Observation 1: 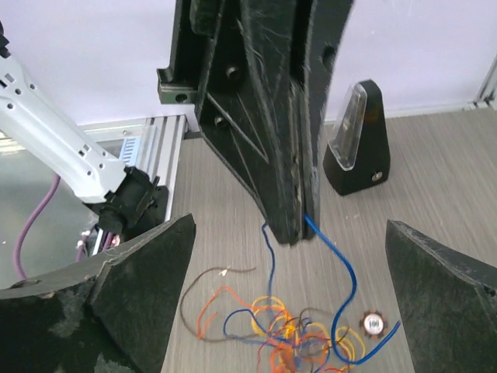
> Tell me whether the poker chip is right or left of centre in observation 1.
right
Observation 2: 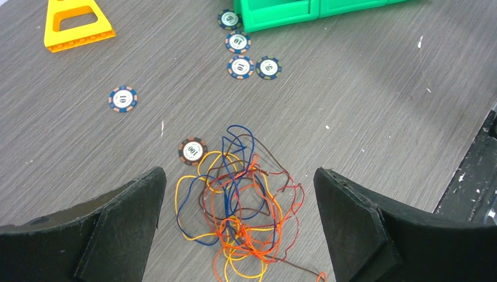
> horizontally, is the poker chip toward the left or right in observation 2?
left
